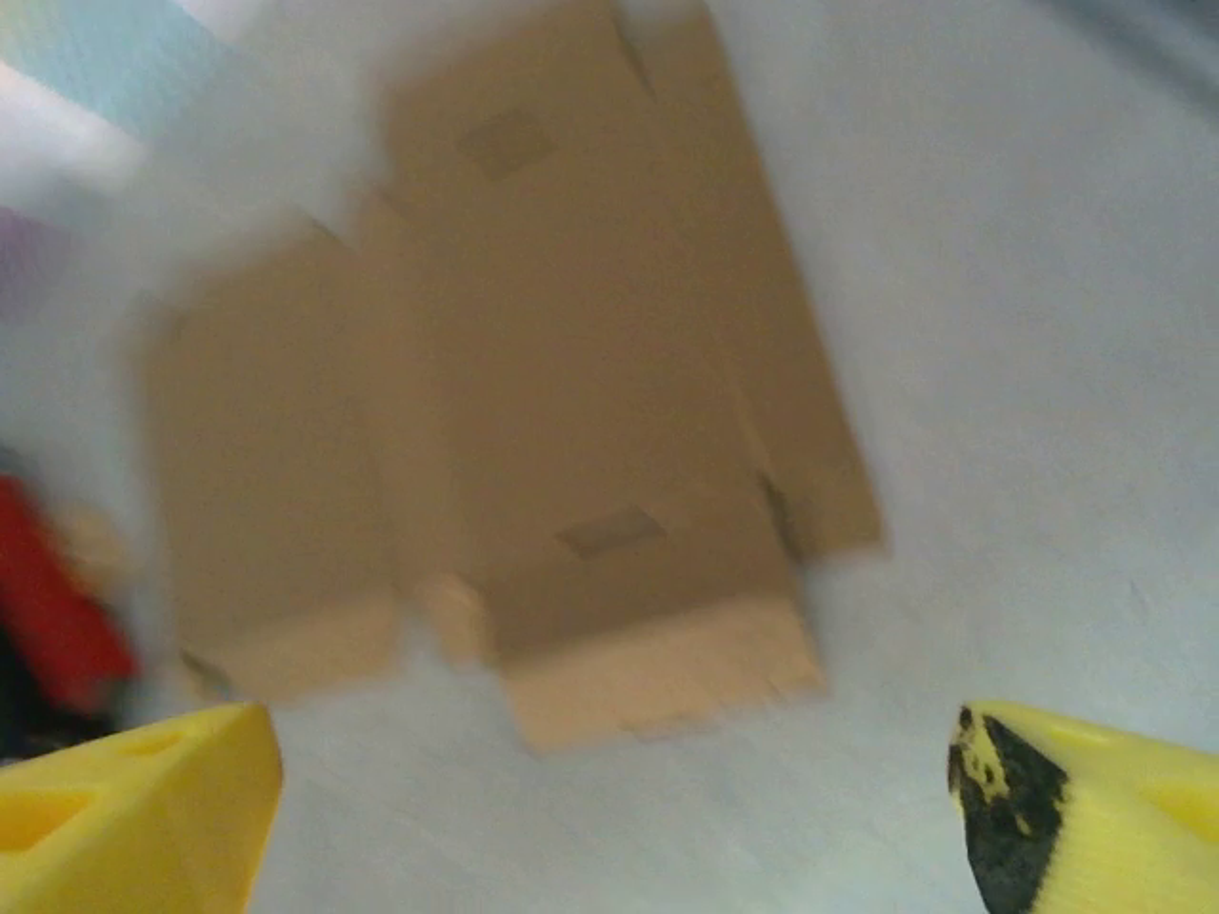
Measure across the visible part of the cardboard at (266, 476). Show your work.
True span ≈ 25.1 cm
Endpoints: (234, 270), (300, 694)
Span in pixels = √((300 − 234)² + (694 − 270)²) = 429 px
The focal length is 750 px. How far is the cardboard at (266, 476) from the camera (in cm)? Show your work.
Distance from the camera = focal length × true span / span in pixels = 750 × 25.1 / 429 = 43.9 cm
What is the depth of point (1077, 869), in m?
0.071
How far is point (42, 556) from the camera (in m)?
0.451
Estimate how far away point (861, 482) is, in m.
0.296
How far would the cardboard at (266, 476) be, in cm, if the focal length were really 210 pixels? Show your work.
Distance from the camera = focal length × true span / span in pixels = 210 × 25.1 / 429 = 12.3 cm
